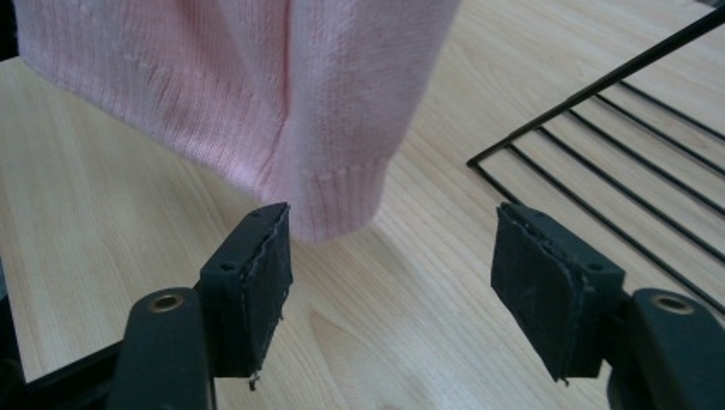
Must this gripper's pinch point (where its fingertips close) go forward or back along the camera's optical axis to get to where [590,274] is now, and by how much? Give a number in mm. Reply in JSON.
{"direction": "back", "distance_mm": 47}

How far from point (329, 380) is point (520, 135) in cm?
20.3

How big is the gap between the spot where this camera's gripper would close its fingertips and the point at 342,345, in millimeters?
98

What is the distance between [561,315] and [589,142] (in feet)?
0.758

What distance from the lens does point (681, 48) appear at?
12.54 inches

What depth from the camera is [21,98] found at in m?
0.295

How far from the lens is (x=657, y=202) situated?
229 millimetres

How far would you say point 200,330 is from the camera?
0.196 ft

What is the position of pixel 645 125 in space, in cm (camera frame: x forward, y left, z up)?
(26.4, -20.3, 5.7)

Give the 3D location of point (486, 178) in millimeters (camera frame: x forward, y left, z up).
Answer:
(241, -81, 17)

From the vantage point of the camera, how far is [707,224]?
0.219 metres

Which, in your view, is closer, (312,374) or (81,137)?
(312,374)

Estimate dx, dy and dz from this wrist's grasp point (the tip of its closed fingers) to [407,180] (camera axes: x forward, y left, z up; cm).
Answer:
(13.0, -2.1, 2.3)

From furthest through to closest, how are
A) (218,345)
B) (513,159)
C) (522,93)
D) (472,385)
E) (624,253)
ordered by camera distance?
(522,93), (513,159), (624,253), (472,385), (218,345)

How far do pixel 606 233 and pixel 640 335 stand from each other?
189 millimetres

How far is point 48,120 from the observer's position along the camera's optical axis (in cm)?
28.0

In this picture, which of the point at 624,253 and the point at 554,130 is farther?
the point at 554,130

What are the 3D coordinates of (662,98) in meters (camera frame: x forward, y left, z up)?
(0.283, -0.231, 0.082)

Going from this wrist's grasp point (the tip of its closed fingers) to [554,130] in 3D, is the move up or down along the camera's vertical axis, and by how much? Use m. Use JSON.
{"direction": "up", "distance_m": 0.060}

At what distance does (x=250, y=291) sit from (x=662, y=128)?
1.027ft

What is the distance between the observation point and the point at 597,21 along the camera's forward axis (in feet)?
1.134

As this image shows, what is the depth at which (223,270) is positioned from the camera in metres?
0.071

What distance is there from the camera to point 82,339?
18.7 cm

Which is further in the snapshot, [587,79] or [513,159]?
[587,79]

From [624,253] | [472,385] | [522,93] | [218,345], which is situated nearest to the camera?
[218,345]

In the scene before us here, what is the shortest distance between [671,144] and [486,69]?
0.141 meters

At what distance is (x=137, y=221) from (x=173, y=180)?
35 millimetres
